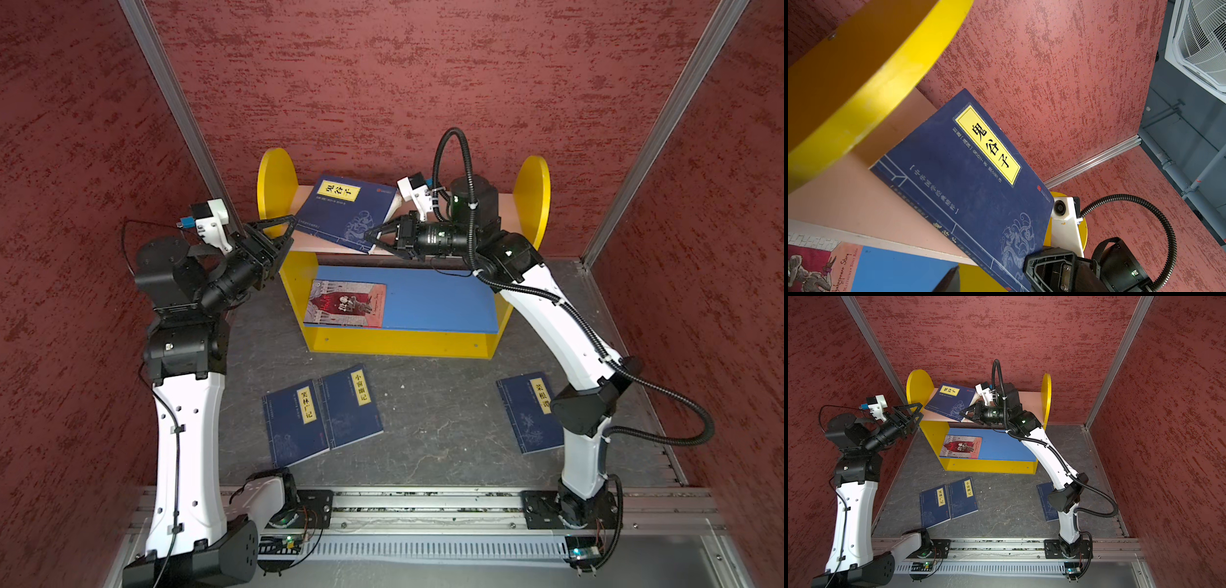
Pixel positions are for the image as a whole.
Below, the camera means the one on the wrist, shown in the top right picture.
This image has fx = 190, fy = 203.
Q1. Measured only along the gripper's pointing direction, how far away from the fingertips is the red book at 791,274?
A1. 11.7 centimeters

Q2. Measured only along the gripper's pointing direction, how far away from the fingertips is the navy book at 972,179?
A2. 9.5 centimeters

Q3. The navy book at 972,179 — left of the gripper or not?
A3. yes

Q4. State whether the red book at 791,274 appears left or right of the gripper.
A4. left

